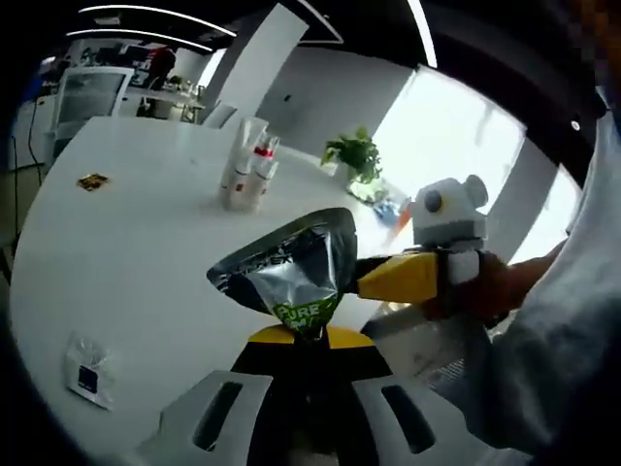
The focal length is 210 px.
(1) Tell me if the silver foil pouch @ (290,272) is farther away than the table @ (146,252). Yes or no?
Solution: No.
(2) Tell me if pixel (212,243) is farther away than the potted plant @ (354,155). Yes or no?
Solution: No.
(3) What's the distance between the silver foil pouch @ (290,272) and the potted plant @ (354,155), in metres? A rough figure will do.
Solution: 1.17m.
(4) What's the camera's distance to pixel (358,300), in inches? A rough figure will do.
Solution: 14in.
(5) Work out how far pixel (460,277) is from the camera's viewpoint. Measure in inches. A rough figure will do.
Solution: 5in.
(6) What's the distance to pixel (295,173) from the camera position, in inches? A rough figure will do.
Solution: 36in.
